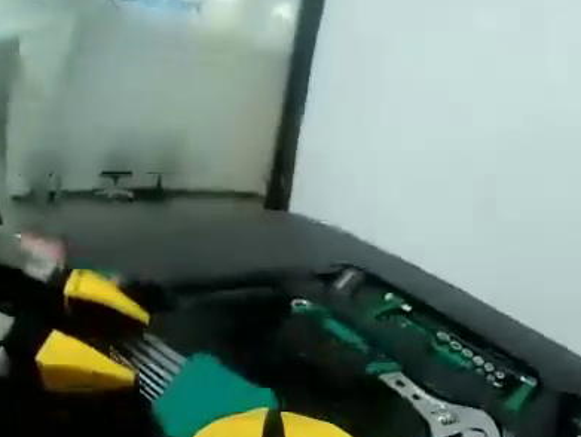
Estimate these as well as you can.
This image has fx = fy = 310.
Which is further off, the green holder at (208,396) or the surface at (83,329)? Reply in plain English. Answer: It would be the surface at (83,329).
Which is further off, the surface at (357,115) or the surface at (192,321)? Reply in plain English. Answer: It would be the surface at (357,115).
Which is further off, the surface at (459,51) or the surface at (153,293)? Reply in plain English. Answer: It would be the surface at (459,51).
